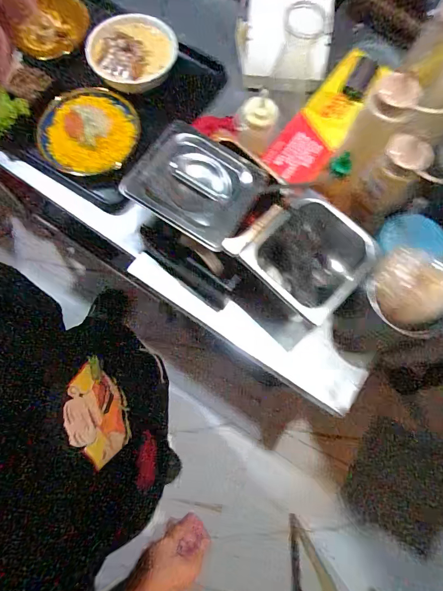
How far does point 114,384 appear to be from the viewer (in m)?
0.433

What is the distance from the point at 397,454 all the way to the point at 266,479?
0.485 m

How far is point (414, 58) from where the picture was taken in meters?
0.625

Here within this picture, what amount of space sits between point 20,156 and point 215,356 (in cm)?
93.8

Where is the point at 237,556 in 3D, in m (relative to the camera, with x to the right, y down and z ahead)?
(0.057, 0.945, 1.330)

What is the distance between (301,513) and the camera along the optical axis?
135.2 cm

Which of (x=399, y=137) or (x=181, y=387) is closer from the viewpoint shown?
(x=399, y=137)

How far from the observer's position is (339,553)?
4.255ft

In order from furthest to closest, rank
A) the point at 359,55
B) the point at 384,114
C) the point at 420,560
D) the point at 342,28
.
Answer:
the point at 420,560 > the point at 342,28 > the point at 359,55 > the point at 384,114

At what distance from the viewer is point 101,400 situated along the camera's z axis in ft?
1.304

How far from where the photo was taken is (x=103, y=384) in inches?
16.02

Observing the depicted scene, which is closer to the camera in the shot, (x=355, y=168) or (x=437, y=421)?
(x=355, y=168)

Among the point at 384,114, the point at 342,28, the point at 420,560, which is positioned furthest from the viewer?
the point at 420,560

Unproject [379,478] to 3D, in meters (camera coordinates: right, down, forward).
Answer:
(0.565, 0.657, 1.315)

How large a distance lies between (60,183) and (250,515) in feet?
4.275

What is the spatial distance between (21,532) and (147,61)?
2.867ft

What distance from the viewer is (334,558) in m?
1.292

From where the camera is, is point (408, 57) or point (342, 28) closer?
point (408, 57)

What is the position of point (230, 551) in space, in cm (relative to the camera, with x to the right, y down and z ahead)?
(3.2, 93.3, 133.7)

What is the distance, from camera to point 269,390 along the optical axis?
1.435 m

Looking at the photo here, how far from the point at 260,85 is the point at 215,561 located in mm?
1529

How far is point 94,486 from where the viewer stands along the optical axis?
557mm

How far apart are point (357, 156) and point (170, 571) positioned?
2.150 ft
